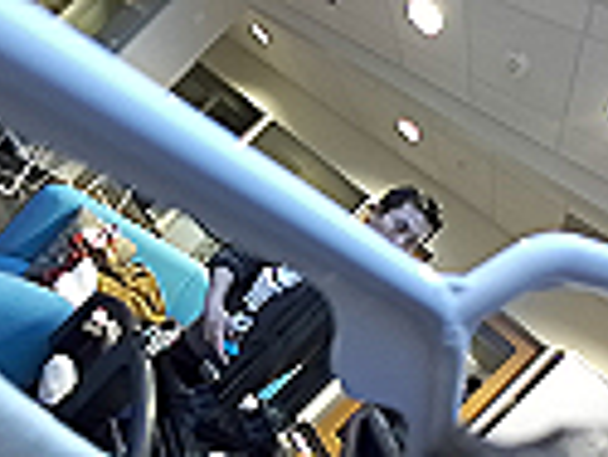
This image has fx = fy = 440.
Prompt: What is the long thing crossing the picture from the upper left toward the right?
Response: A pale blue bar or rail

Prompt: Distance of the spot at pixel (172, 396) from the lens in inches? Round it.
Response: 43

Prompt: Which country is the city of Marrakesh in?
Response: Marrakesh is in Morocco.

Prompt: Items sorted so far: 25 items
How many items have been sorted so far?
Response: 25 items

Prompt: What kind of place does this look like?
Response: It looks like an indoor room with a tiled ceiling and round ceiling lights.

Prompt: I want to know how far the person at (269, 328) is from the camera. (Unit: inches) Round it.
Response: 45

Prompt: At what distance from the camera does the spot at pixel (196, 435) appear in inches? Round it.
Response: 42

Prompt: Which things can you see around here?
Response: I can see a person in a dark top with white lettering, a pale blue rail, blue seat-like shapes, a pile of colourful cloth-like items and some ceiling lights.

